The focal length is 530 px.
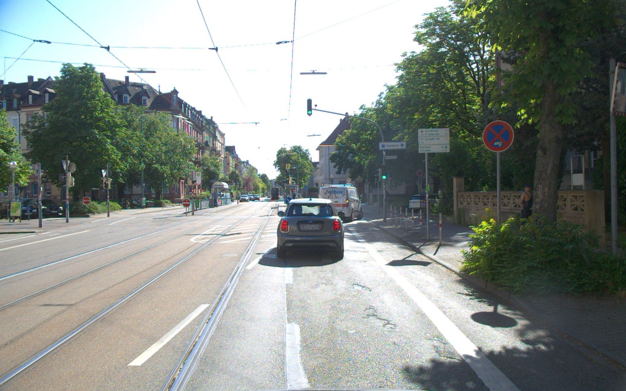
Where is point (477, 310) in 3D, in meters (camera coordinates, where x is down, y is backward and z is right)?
(1.53, -7.17, 2.17)

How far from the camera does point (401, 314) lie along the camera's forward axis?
6714mm

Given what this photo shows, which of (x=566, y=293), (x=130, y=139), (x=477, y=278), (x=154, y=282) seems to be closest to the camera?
(x=566, y=293)

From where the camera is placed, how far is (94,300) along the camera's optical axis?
759 centimetres

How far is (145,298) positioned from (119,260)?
16.4ft

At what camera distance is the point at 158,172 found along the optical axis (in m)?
68.5

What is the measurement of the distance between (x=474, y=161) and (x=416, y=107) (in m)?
13.3

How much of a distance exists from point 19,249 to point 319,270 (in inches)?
449

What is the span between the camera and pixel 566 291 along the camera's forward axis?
776 cm

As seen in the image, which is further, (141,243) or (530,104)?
(141,243)

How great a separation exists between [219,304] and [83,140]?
46.5 m

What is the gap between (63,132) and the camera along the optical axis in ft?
154

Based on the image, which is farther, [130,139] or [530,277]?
[130,139]

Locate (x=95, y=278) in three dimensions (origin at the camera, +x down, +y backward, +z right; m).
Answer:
(1.50, -9.63, -4.08)

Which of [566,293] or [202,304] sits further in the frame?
[566,293]

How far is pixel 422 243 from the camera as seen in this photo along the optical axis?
627 inches

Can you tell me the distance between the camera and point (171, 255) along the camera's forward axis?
12.9 metres

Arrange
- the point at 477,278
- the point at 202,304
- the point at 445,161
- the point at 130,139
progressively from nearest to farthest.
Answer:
the point at 202,304
the point at 477,278
the point at 445,161
the point at 130,139

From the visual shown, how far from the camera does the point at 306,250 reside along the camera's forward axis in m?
14.3

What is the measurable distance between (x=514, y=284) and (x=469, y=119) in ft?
101

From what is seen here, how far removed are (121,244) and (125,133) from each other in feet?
137

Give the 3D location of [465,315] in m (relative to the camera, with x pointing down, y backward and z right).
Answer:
(1.50, -6.70, 1.88)

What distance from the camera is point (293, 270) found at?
1038cm
